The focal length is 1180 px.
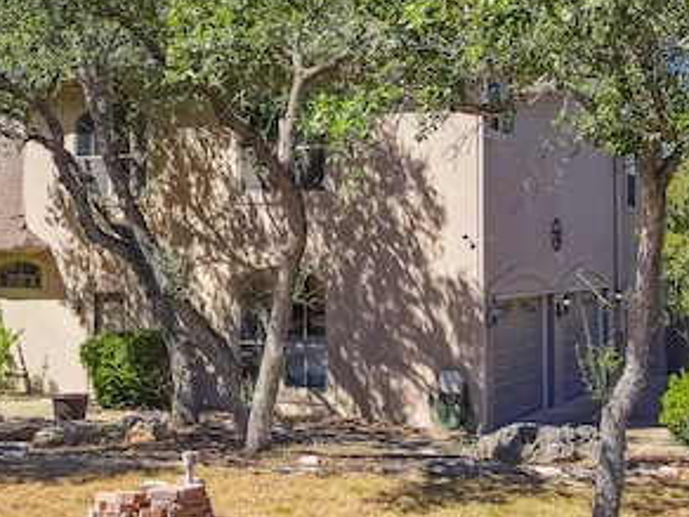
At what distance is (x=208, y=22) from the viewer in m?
11.8

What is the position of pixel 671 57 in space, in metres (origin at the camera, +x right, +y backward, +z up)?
(2.59, -9.45, 1.60)

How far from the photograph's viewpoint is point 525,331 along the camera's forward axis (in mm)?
20896

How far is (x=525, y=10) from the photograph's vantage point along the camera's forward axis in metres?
8.27

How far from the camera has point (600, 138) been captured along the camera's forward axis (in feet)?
30.9

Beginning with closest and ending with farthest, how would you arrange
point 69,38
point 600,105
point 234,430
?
point 600,105, point 69,38, point 234,430

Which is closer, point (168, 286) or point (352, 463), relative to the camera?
point (352, 463)

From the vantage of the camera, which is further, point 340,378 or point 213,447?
point 340,378

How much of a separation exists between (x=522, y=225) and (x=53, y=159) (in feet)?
27.1

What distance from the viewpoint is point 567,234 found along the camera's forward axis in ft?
72.9

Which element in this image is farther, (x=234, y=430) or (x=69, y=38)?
(x=234, y=430)

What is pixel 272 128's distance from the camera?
774 inches

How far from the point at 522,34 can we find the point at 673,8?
115 centimetres

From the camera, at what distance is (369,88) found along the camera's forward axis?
1057cm

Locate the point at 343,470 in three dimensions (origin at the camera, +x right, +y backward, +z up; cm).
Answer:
(-2, -1517, -266)

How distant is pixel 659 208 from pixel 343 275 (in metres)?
9.63

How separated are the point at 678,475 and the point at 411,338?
5223mm

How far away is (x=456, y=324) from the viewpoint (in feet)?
62.1

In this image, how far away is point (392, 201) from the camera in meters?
19.4

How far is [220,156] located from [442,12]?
1229 centimetres

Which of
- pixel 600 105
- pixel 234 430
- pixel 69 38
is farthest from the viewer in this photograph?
pixel 234 430

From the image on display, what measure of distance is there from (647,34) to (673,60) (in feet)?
2.10

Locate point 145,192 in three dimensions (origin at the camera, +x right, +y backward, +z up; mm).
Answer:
(-3593, -21169, 1191)
